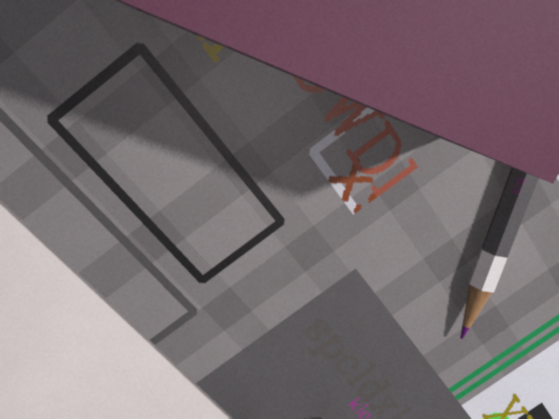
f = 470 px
the spot at pixel x=83, y=362 depth (from camera) (centimetres)	17
line length the pencil seen at x=498, y=243 to the block seen at x=410, y=62 (centimetres)	9
closer: the pencil seen at x=498, y=243 or the block seen at x=410, y=62	block
